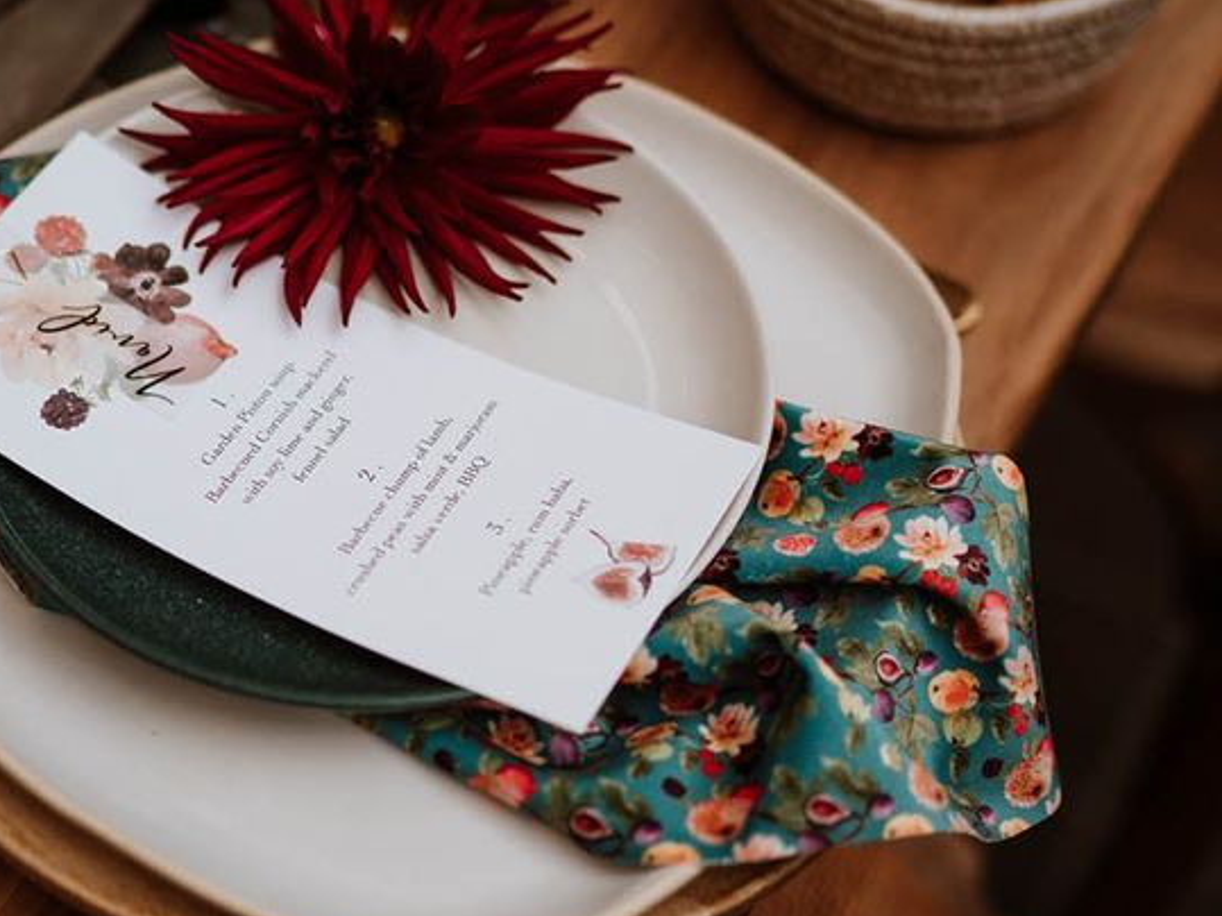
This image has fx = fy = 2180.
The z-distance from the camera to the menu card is 543 mm.
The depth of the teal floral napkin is 507 mm.
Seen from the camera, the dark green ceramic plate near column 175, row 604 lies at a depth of 511 mm.
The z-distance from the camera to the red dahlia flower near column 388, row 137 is 587 mm.
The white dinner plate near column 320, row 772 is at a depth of 513 mm.
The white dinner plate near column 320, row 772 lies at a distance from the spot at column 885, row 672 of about 135 mm.
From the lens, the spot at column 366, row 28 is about 586 mm away.
